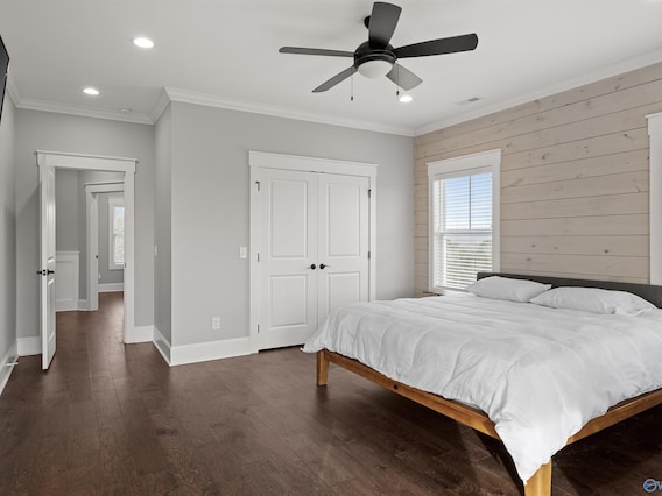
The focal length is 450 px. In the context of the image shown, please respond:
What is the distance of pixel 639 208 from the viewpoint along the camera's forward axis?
11.9 ft

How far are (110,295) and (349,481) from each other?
8.86 metres

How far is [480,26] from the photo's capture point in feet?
10.1

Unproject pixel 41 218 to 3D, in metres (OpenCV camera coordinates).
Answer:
(-2.69, -0.28, 4.08)

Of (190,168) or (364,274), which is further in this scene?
(364,274)

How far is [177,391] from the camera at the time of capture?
3.56 meters

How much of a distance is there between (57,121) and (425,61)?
3838 millimetres

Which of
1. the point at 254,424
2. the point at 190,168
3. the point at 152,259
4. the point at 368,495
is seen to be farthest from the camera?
the point at 152,259

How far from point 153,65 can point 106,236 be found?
774cm

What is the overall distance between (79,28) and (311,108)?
241 cm

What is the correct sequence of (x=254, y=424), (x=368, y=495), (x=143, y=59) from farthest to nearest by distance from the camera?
(x=143, y=59), (x=254, y=424), (x=368, y=495)

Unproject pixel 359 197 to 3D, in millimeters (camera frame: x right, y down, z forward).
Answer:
(346, -619, 5481)

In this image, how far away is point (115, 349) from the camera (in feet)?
16.0

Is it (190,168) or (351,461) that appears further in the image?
(190,168)

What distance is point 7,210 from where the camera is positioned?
4162 mm

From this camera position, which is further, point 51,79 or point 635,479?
point 51,79

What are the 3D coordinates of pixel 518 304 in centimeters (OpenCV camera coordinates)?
(156, 47, 377)

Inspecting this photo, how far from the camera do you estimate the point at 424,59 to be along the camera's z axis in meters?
3.63

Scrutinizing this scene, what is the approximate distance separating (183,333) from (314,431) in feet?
6.67

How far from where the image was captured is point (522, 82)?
4.13 metres

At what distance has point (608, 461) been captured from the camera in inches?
99.1

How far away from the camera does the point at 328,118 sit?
5.18 meters

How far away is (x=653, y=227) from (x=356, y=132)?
317 centimetres
